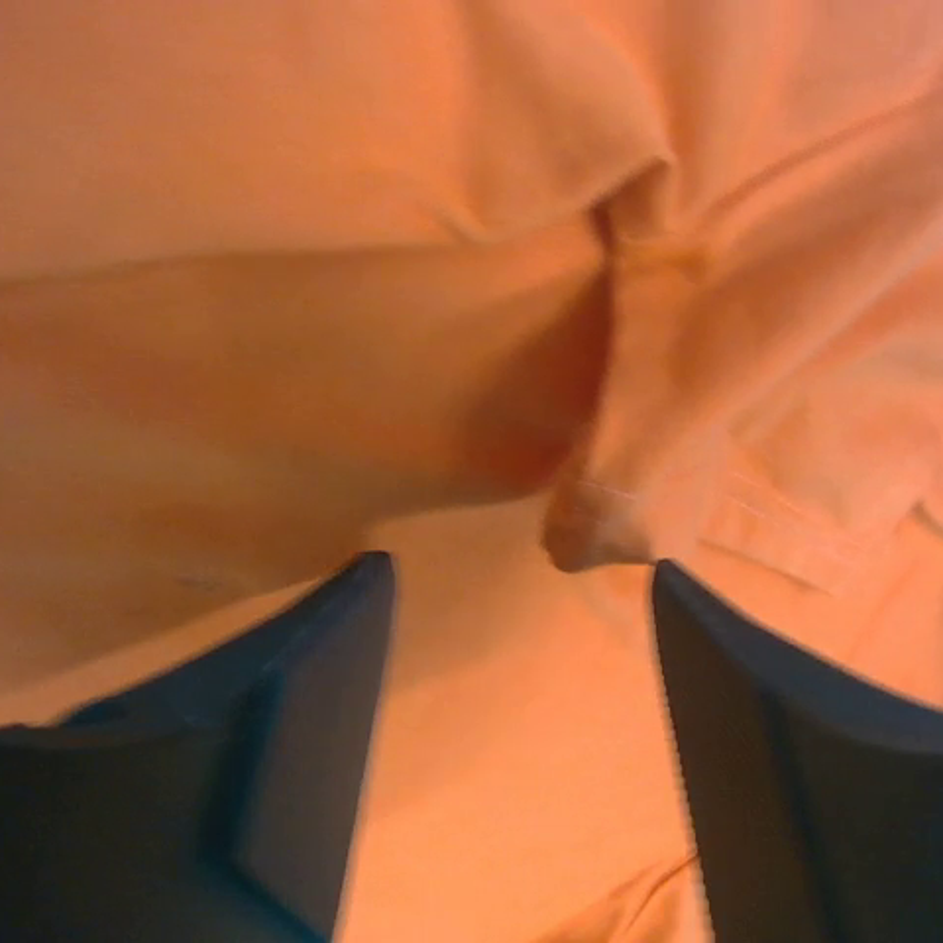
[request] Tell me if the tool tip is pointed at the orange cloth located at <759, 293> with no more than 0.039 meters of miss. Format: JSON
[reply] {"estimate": false}
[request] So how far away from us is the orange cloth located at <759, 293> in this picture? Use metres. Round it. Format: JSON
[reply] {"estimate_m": 0.15}
